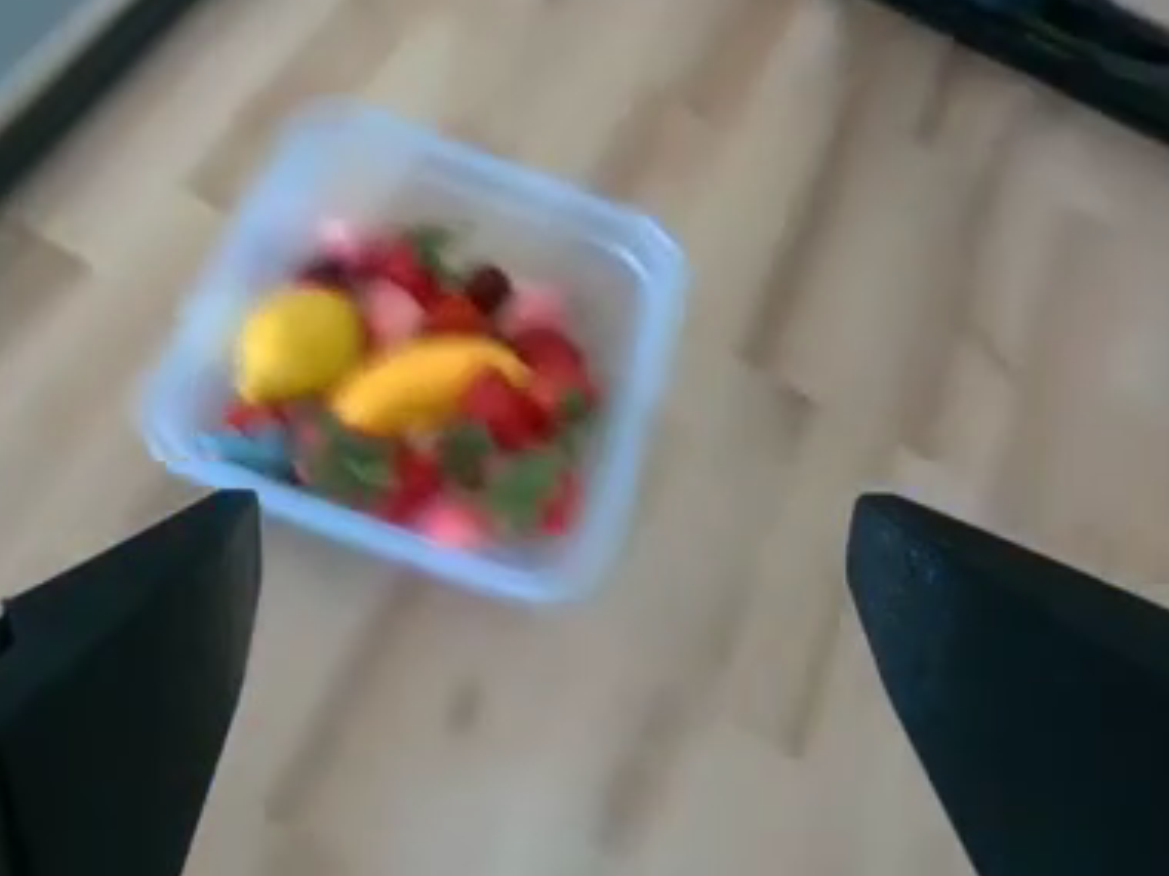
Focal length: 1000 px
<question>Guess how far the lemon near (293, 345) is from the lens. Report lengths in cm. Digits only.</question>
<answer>41.1</answer>
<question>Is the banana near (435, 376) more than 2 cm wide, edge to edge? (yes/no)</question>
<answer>yes</answer>
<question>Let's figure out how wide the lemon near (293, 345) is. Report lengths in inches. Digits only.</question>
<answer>2.2</answer>
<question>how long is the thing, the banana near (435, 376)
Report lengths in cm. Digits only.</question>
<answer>7.6</answer>
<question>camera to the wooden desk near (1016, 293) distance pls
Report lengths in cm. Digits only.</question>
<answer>57.1</answer>
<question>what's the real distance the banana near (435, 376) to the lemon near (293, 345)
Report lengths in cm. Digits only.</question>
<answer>6.0</answer>
